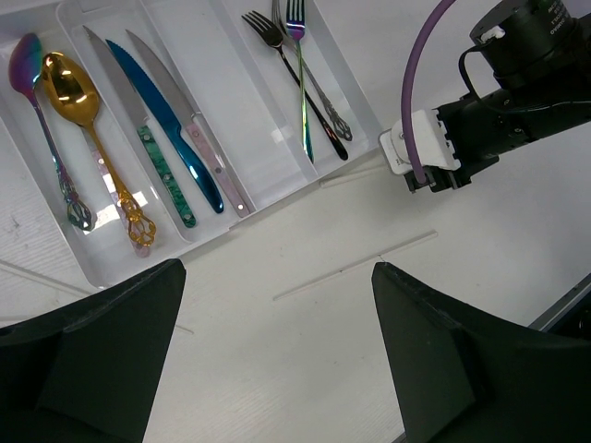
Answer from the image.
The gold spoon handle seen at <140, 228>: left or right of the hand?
left
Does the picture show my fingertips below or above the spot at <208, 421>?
above
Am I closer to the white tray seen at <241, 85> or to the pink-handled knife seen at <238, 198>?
the pink-handled knife
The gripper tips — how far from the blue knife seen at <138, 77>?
12.9 inches
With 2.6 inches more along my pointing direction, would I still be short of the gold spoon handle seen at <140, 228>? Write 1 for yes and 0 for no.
1
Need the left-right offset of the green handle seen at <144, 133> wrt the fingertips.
5.8 inches left
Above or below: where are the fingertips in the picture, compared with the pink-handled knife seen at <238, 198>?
below
